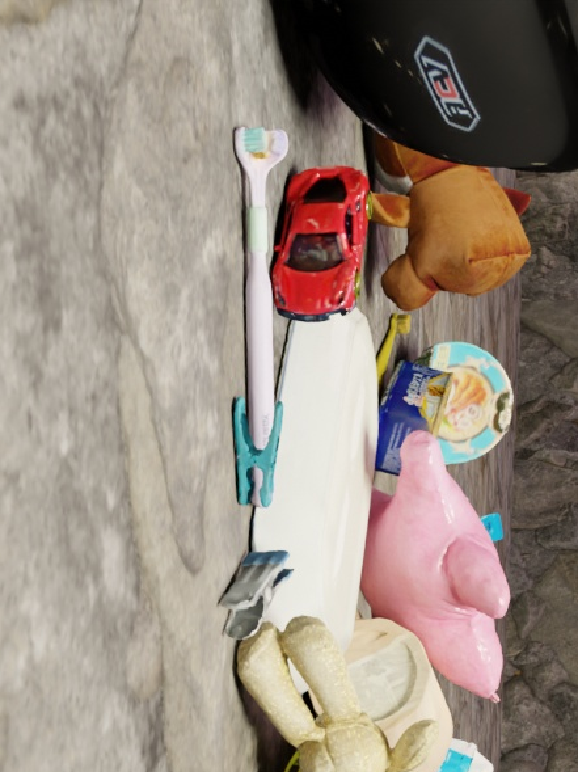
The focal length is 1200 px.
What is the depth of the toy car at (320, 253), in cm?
66.5
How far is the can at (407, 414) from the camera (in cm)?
97.7
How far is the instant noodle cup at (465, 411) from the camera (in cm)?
114.1
